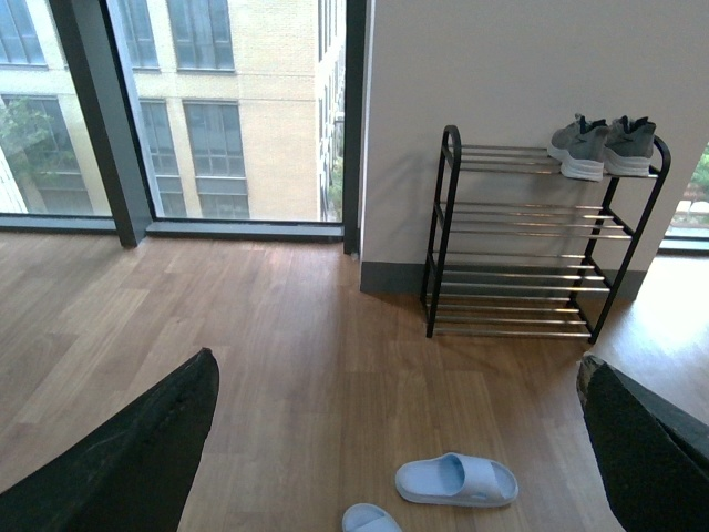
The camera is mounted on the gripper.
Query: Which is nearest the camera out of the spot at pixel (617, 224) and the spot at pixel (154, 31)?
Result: the spot at pixel (617, 224)
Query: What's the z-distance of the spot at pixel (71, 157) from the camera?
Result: 1.62 m
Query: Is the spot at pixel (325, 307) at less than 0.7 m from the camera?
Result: no
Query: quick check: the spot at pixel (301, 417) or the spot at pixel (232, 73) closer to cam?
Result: the spot at pixel (301, 417)
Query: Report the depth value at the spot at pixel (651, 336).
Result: 1.22 m
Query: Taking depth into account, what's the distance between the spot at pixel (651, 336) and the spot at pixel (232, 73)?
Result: 1.49 m
